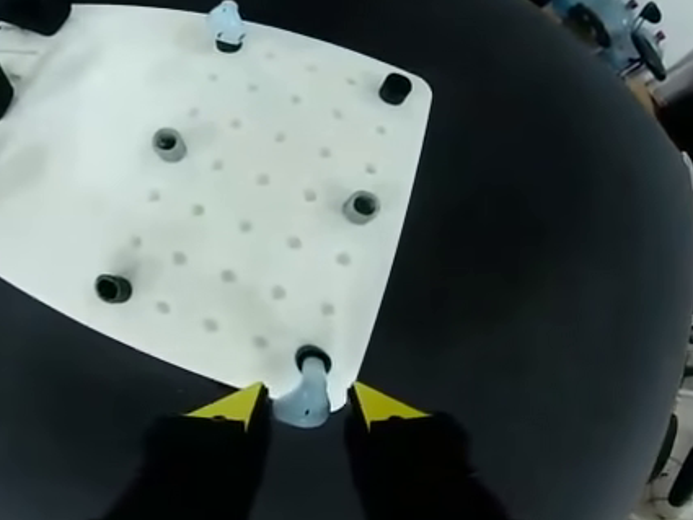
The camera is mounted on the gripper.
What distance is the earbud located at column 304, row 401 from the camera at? 9.9 centimetres
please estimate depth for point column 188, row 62 13.0 centimetres
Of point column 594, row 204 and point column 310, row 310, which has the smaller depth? point column 310, row 310
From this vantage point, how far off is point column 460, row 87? 16.9 centimetres
